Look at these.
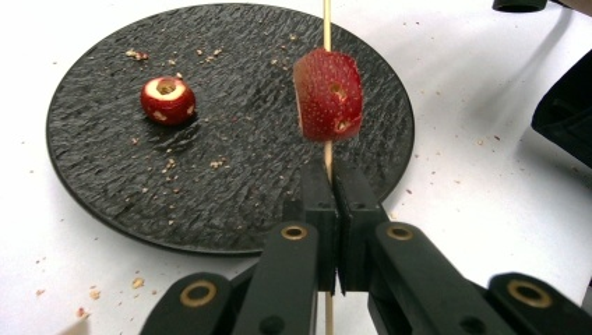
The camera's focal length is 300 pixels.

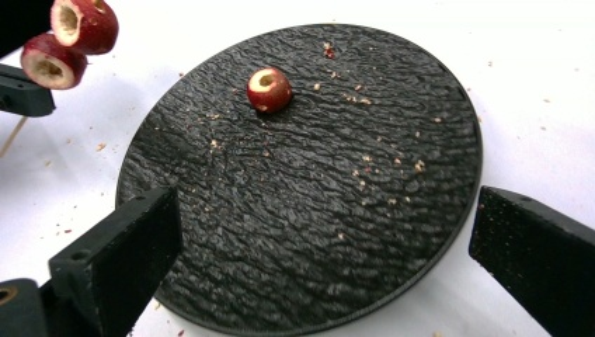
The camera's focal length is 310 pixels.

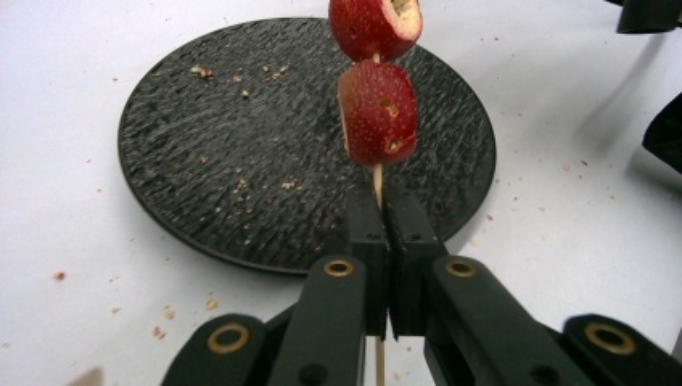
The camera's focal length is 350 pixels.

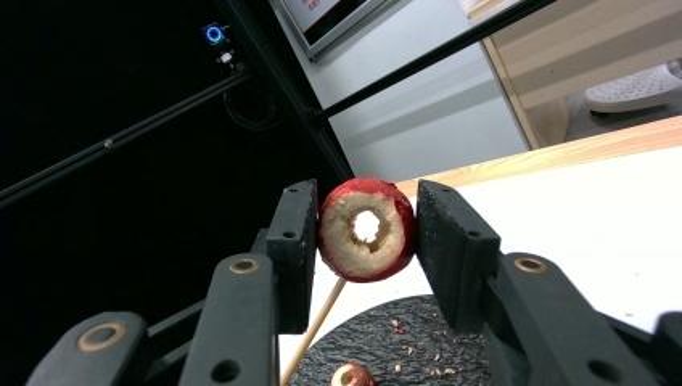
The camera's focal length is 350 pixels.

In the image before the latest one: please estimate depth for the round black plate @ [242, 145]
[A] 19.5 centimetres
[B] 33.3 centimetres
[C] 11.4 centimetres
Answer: [A]
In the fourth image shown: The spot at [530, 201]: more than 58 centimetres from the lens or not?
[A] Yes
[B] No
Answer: [B]
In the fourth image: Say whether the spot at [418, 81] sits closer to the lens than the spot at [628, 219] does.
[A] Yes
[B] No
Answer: [B]
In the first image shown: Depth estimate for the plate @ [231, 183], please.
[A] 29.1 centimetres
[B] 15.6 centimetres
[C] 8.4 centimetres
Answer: [B]
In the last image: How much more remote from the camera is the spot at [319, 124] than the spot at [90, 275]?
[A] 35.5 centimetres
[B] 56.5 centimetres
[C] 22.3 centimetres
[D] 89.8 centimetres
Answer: [B]
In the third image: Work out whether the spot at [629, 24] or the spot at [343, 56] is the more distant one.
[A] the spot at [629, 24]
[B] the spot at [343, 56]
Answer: [B]
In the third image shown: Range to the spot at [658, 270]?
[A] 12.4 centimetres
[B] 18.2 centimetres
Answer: [B]
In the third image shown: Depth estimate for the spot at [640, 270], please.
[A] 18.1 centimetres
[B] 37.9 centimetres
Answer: [A]
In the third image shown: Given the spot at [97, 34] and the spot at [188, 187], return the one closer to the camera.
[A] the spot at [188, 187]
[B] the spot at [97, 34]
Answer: [A]
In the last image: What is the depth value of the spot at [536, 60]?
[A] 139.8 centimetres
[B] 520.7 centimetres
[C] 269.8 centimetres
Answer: [A]
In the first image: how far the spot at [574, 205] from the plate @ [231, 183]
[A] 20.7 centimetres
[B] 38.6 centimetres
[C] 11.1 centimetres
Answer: [A]
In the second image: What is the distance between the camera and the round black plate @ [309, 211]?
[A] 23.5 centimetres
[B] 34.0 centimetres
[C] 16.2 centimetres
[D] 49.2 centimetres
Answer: [C]
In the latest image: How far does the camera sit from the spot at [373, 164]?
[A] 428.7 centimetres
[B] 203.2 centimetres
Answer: [B]
